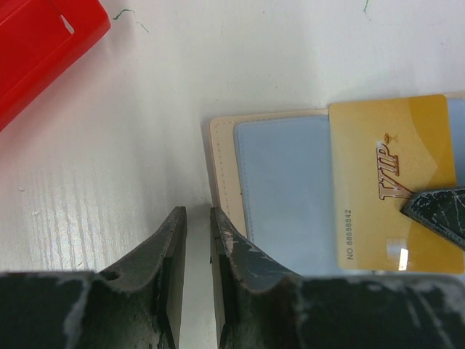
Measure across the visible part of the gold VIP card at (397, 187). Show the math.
True size ≈ 5.9 cm
Endpoints: (335, 193), (455, 183)
Size in pixels = √((455 - 335)² + (193 - 183)²) = 120 px
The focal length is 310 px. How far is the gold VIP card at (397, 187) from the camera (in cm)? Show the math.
Depth = focal length · true size / size in pixels = 310 · 5.9 / 120 = 15.2 cm
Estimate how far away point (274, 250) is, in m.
0.155
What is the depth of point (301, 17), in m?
0.164
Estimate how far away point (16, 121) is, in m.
0.145
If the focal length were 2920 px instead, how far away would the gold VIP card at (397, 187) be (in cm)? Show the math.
Depth = focal length · true size / size in pixels = 2920 · 5.9 / 120 = 143.6 cm
